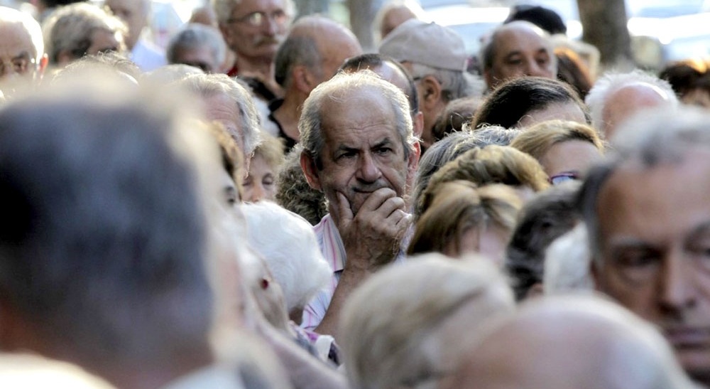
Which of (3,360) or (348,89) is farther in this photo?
(348,89)

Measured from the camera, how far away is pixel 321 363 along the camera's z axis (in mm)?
6602

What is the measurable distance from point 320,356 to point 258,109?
28.9ft

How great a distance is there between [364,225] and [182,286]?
6218 millimetres

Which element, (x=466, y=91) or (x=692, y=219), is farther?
(x=466, y=91)

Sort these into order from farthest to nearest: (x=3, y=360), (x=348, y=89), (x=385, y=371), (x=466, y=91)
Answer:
1. (x=466, y=91)
2. (x=348, y=89)
3. (x=385, y=371)
4. (x=3, y=360)

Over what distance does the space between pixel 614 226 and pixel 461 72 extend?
38.2 feet

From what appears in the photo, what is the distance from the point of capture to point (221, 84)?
1141 cm

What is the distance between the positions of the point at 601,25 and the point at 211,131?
2246 cm

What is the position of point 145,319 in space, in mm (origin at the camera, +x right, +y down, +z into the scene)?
(-310, 185, 4043)

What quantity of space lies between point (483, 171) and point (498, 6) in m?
35.3

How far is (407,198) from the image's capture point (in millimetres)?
11453

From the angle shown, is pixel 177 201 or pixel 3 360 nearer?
pixel 3 360

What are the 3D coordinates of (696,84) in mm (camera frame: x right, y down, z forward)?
(2250, -724, 18000)

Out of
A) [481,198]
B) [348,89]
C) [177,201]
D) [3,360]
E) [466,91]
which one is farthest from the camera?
[466,91]

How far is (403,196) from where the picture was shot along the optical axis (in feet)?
37.0

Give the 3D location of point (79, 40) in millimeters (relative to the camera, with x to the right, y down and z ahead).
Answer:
(-1660, -923, 16453)

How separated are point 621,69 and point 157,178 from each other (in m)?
23.5

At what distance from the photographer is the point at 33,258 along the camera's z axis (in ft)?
13.3

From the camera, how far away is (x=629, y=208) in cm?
592

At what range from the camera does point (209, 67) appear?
19.4 m

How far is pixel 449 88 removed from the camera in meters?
17.4

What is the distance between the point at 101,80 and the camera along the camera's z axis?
4293 millimetres
